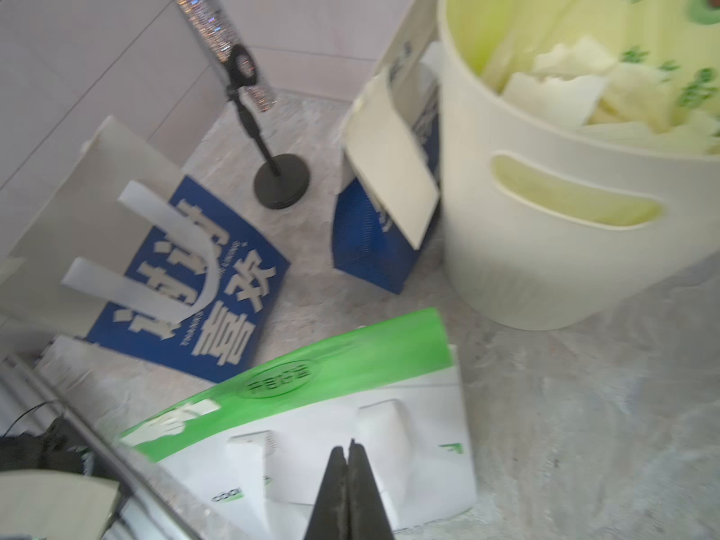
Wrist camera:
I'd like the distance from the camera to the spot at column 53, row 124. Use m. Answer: 0.52 m.
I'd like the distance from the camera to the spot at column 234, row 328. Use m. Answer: 0.39 m.
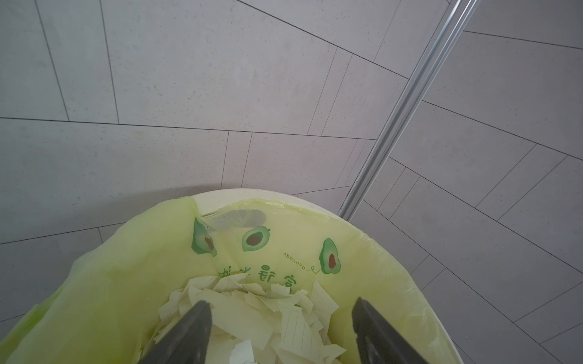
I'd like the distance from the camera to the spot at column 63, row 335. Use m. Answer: 0.10 m.
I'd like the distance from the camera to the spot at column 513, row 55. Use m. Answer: 0.34 m.
